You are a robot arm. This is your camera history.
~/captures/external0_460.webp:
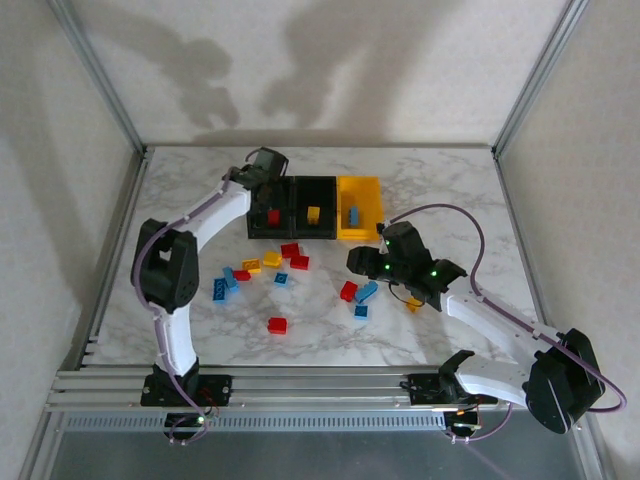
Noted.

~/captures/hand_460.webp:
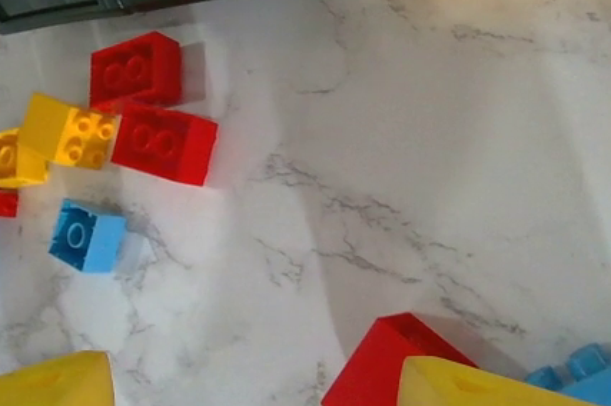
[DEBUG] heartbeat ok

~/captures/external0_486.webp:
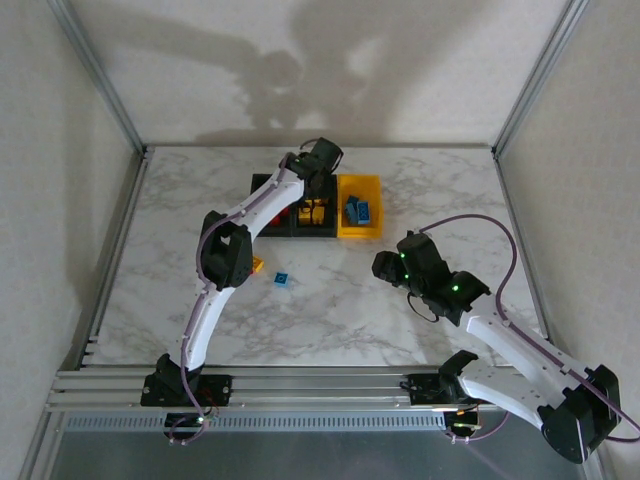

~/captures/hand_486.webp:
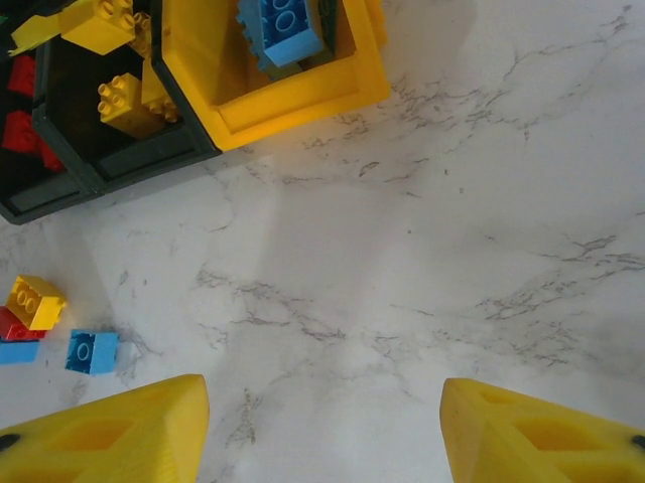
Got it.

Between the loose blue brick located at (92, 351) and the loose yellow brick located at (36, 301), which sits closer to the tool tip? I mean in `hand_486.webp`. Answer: The loose blue brick.
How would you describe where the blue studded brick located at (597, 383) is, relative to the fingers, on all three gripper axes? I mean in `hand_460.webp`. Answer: Right by 9.3 cm, down by 4.6 cm, forward by 4.5 cm.
